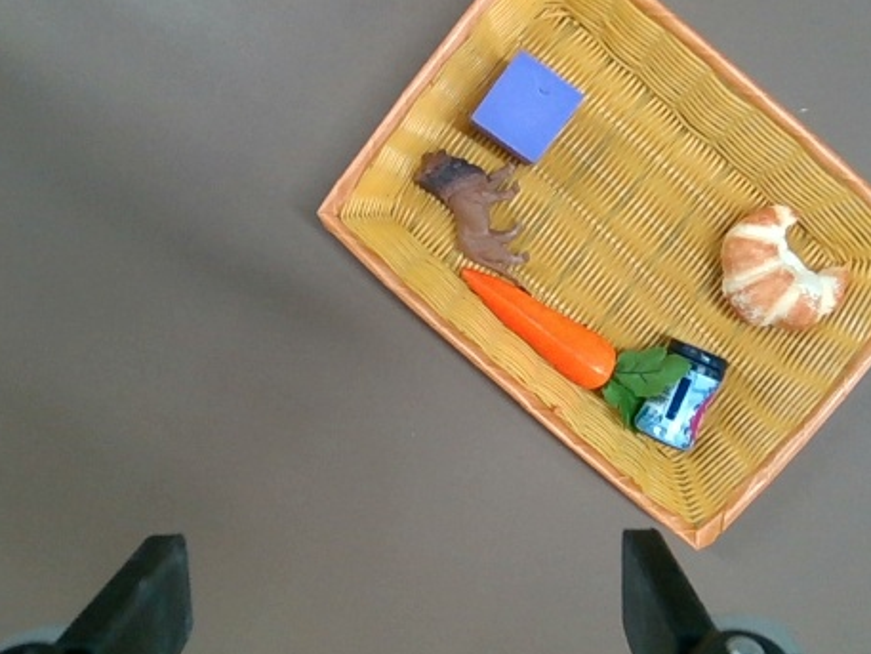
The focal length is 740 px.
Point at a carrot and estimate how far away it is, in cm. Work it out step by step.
Pixel: (572, 347)
Edges: (475, 292), (611, 373)
Apparent span = √((611 - 475)² + (373 - 292)²) = 158 px
Real span ≈ 12.4 cm
Distance from the camera = focal length × real span / apparent span = 740 × 12.4 / 158 = 58.1 cm
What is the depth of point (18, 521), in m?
0.636
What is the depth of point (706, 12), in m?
0.596
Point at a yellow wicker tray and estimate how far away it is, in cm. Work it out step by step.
Pixel: (673, 145)
Edges: (427, 64), (832, 411)
Apparent span = √((832 - 427)² + (411 - 64)²) = 533 px
Real span ≈ 39.2 cm
Distance from the camera = focal length × real span / apparent span = 740 × 39.2 / 533 = 54.4 cm
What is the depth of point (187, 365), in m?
0.624
